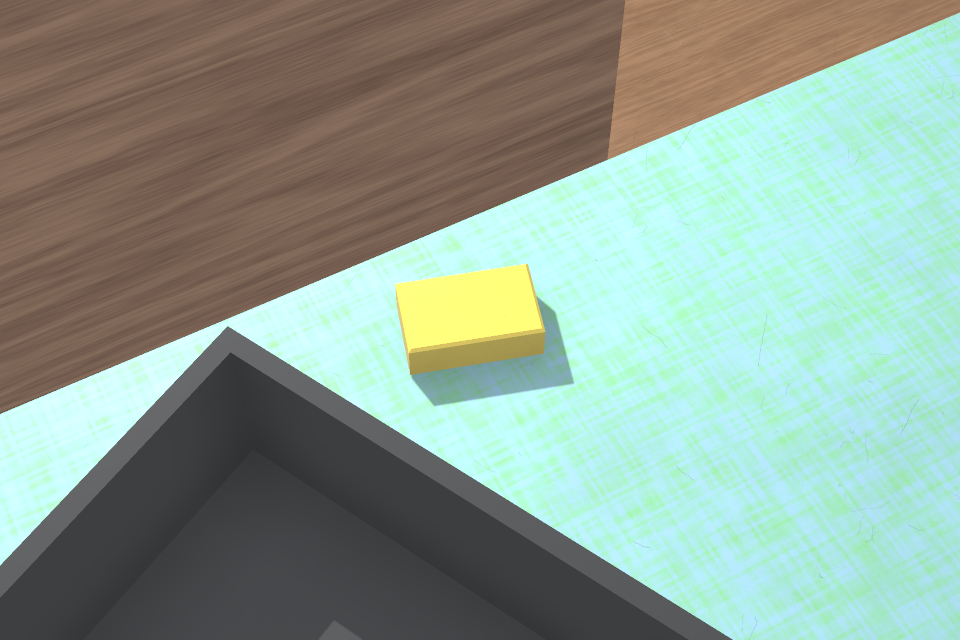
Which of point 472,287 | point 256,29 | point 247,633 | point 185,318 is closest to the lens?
point 247,633

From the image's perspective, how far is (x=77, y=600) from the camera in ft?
1.858

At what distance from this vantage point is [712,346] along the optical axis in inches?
26.16

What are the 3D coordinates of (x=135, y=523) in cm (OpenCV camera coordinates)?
(-12.6, 7.4, 57.5)

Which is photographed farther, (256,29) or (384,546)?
(256,29)

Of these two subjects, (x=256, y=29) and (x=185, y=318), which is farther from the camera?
(x=185, y=318)

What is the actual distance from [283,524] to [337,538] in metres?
0.022

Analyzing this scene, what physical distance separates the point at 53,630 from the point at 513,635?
0.548ft

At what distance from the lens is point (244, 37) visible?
1.000 m

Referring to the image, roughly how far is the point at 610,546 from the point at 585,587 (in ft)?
0.271

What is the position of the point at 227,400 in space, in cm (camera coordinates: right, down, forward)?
(-9.5, 3.0, 59.0)

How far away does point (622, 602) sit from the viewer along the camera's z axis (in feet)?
1.711

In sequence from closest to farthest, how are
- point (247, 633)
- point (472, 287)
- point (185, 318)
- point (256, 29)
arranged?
point (247, 633)
point (472, 287)
point (256, 29)
point (185, 318)

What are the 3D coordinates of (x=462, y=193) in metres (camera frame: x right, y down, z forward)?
(-0.014, -0.100, 1.248)

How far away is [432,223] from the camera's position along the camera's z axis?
4.131ft

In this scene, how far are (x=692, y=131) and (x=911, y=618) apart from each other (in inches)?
9.86

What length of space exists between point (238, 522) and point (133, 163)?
18.94 inches

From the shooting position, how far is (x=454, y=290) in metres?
0.657

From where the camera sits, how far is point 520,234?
0.697 meters

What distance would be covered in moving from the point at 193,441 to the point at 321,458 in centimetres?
4.8

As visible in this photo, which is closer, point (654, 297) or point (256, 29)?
point (654, 297)

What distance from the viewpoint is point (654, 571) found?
1.989 feet

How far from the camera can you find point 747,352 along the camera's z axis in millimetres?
663
